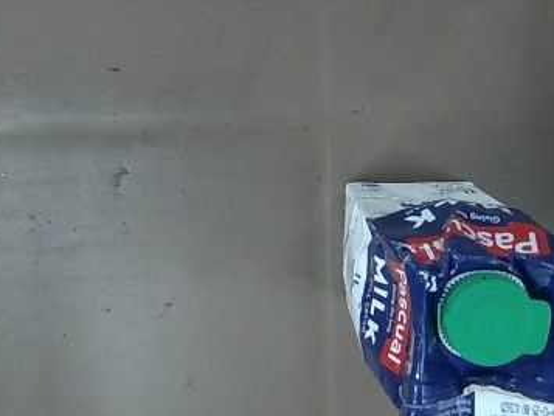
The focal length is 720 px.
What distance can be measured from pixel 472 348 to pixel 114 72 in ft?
0.884

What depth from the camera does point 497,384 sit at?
252 mm

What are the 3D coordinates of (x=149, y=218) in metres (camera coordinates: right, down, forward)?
(-0.076, 0.006, 0.432)

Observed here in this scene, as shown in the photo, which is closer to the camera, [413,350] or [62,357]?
[413,350]

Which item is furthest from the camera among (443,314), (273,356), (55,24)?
(273,356)

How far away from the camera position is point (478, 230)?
0.884 feet

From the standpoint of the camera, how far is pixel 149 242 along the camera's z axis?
43.4 cm

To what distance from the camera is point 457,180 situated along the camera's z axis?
1.394ft

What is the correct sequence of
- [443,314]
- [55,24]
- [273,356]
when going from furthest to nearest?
1. [273,356]
2. [55,24]
3. [443,314]

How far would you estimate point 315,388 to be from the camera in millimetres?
448

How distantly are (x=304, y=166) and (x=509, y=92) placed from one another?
0.127 m

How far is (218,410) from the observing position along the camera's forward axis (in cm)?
45.1

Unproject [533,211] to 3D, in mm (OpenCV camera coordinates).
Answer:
(154, 2, 428)

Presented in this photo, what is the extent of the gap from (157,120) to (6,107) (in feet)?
0.287

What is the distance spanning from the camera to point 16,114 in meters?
0.423

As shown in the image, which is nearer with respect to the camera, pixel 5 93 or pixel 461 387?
pixel 461 387

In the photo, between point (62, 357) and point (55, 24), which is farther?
point (62, 357)

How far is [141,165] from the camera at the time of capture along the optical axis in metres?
0.427

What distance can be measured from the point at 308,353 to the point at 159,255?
110mm

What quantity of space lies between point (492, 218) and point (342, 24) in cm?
18.1

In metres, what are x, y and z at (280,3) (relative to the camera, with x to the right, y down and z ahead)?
(0.002, -0.116, 0.410)

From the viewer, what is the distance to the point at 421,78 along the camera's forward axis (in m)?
0.416

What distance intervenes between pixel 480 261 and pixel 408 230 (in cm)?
4.4
